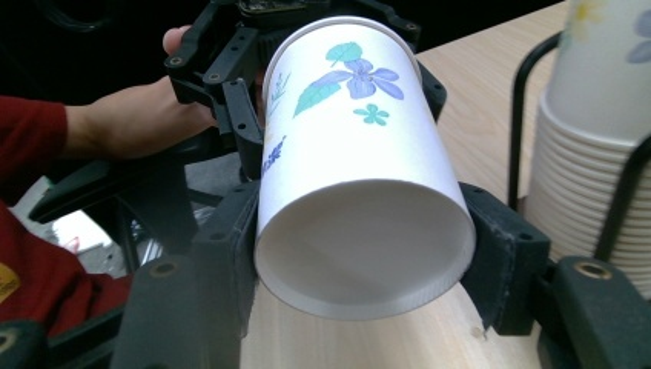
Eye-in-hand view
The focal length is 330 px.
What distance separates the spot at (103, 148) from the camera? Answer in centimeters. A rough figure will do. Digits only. 40
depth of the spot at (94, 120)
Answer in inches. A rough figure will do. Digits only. 15
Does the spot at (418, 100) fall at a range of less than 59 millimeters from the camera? no
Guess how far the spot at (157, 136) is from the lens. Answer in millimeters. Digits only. 371
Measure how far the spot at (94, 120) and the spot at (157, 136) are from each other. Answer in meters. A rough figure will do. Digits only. 0.08
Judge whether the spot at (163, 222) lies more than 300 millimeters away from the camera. yes
